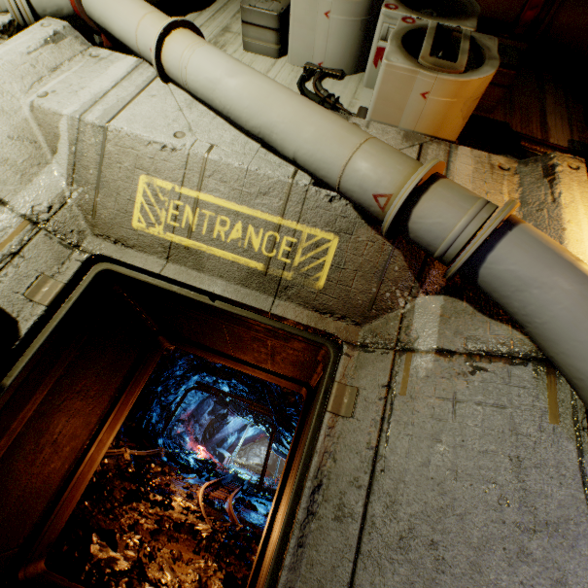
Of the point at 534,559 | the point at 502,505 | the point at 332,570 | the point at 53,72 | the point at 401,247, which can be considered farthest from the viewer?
the point at 53,72

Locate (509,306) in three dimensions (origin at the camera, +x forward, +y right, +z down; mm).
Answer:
(1443, 993, 58)

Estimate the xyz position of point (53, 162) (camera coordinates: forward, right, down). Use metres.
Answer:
(2.28, -1.78, -0.97)

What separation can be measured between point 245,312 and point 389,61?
206 cm

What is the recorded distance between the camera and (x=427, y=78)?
2.20 m

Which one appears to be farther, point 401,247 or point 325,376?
point 325,376

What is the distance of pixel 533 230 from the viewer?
141cm

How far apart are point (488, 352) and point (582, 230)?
95 cm

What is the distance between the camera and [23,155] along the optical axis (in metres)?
2.17

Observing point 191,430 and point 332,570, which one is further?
point 191,430

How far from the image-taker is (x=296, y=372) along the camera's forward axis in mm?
3258

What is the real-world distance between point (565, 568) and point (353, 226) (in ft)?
5.84

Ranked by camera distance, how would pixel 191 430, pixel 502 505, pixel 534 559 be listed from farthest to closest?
pixel 191 430 → pixel 502 505 → pixel 534 559

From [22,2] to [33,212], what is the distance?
5.97 ft

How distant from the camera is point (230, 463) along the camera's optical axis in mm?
24934

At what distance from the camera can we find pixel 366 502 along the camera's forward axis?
155cm

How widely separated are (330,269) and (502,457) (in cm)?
133

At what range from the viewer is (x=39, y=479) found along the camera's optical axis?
2547mm

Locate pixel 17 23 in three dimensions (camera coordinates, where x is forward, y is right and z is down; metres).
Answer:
(2.56, -2.29, -2.24)

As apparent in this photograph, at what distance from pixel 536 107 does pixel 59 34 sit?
4.42m

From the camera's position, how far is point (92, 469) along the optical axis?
320cm

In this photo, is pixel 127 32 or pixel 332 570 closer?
pixel 332 570

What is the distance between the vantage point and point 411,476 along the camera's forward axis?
4.97 feet
